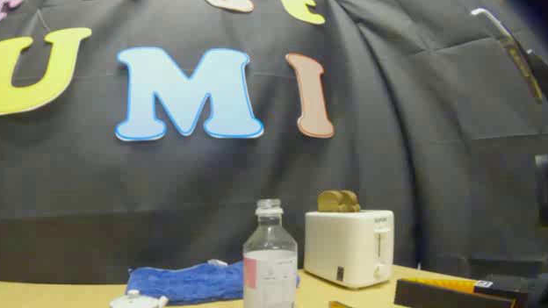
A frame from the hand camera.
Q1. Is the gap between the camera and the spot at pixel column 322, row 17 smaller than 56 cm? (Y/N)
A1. N

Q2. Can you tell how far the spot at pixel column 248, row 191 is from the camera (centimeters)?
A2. It's about 68.8 cm away.

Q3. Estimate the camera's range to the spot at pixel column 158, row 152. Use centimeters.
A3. About 62.1 cm.

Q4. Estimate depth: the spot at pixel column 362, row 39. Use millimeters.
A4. 1094 mm.

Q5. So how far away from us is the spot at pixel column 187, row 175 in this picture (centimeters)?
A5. Roughly 63.4 cm.

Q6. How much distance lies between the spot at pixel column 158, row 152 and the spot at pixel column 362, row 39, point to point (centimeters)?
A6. Roughly 101.0 cm.

